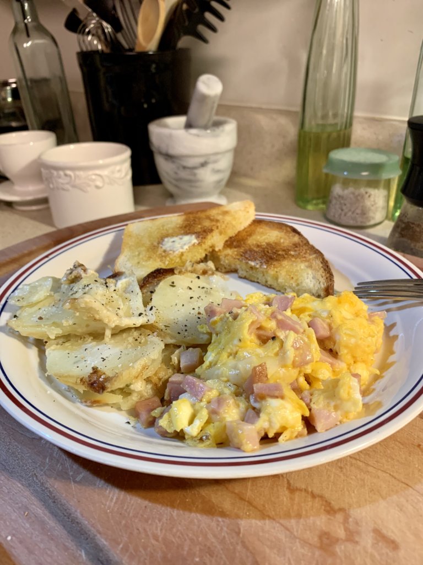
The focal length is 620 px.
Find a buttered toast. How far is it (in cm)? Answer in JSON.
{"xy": [180, 237], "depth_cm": 50.9}
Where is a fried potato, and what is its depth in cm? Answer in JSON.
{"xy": [77, 304], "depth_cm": 39.0}
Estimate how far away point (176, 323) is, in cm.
41.5
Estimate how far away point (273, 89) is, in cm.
63.1
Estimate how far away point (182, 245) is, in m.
0.499
